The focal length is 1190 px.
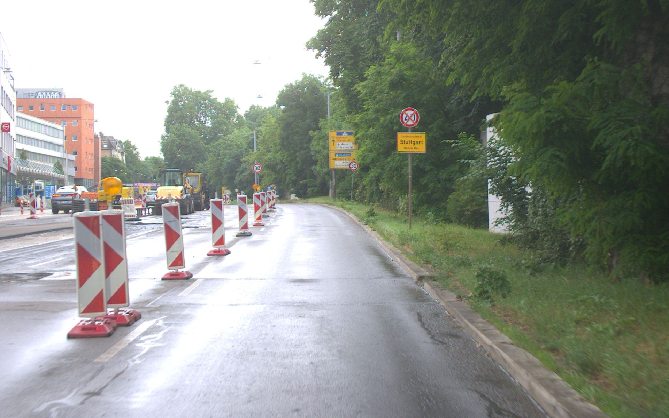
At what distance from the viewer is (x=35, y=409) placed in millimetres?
8322

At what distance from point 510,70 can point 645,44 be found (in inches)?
79.6

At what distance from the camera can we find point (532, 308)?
1234 cm

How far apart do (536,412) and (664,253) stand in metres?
8.32

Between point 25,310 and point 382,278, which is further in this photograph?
point 382,278

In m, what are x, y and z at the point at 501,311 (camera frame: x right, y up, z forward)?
(1.94, -1.21, 13.63)

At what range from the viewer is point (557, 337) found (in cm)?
1065

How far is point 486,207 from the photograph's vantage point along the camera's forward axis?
141 feet

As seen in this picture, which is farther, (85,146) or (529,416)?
(85,146)

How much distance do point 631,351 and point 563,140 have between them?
601 centimetres

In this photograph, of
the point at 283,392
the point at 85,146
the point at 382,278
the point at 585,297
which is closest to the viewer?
the point at 283,392

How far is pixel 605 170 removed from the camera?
16.4m

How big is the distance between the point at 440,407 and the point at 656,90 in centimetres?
785

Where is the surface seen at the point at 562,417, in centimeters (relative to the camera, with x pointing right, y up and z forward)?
(150, -137, 777)

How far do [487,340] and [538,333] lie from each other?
533mm

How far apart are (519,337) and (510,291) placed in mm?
3412

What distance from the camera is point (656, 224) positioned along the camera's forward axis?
1630 cm

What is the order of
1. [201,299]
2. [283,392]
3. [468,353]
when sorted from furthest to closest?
[201,299] → [468,353] → [283,392]

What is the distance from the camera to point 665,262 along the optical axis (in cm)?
1585

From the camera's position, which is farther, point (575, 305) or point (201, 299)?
point (201, 299)

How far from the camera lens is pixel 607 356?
9.58m

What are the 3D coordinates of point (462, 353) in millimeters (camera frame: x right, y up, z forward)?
(1221, -1376, 11147)

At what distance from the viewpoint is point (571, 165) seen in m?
14.8
